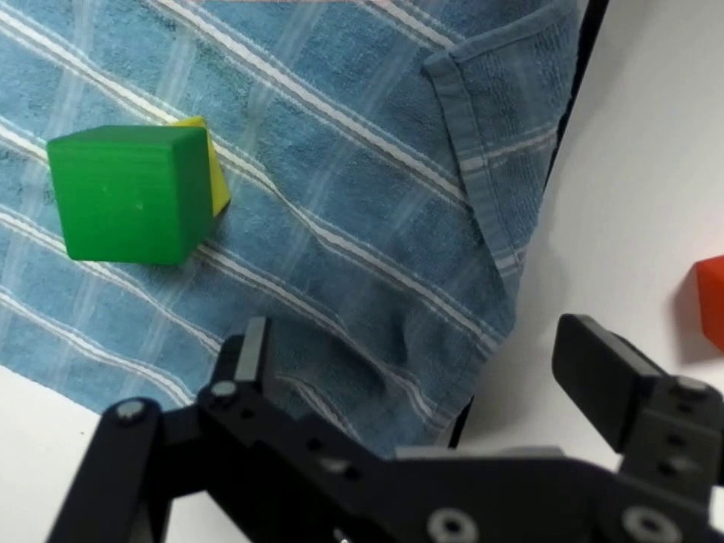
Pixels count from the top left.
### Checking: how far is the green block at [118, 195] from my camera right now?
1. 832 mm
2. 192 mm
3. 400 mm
2

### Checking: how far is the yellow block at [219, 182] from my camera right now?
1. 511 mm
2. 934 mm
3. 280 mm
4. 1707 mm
3

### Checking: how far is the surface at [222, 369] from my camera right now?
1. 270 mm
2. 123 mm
2

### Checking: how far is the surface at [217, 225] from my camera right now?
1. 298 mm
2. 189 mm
1

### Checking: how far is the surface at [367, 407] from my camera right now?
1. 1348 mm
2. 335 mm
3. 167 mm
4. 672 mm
2

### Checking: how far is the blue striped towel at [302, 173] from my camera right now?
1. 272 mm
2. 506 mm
1

